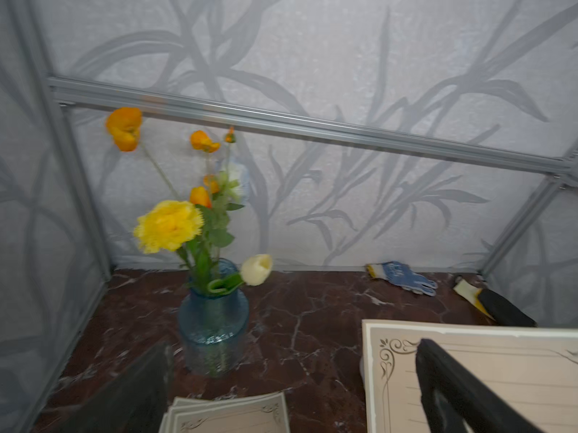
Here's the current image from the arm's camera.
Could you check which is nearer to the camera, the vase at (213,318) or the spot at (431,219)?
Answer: the vase at (213,318)
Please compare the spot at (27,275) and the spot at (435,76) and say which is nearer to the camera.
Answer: the spot at (27,275)
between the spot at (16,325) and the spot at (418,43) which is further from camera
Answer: the spot at (418,43)
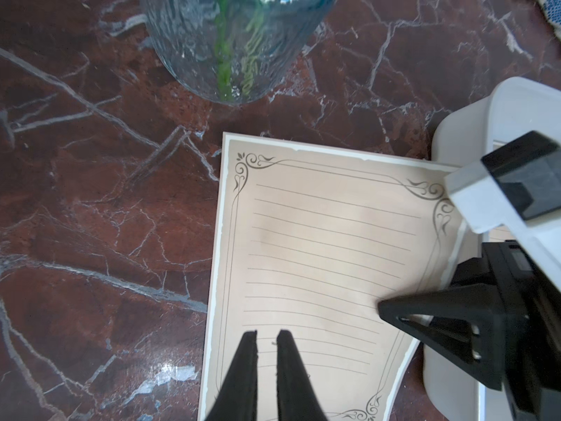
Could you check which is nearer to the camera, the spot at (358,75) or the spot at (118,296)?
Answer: the spot at (118,296)
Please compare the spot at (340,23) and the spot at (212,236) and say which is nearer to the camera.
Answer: the spot at (212,236)
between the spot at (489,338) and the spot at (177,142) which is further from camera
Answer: the spot at (177,142)
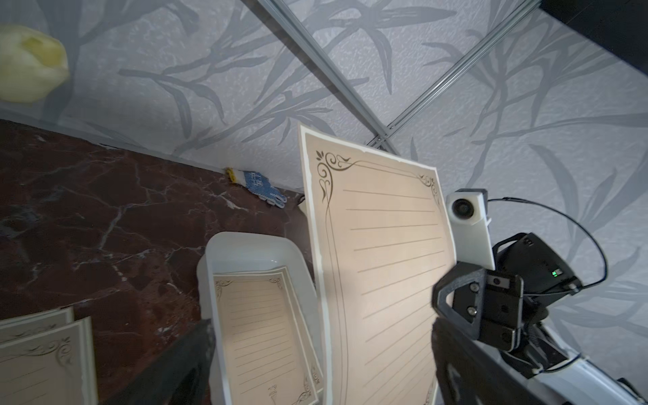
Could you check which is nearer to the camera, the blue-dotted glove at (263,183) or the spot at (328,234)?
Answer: the spot at (328,234)
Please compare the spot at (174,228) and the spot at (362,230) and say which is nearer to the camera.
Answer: the spot at (362,230)
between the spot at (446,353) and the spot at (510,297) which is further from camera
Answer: the spot at (510,297)
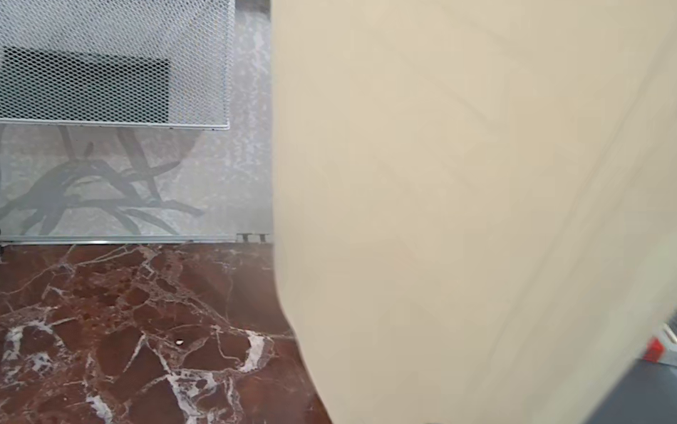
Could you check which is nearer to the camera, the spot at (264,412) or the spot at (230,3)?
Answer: the spot at (264,412)
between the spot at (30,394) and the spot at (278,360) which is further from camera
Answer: the spot at (278,360)
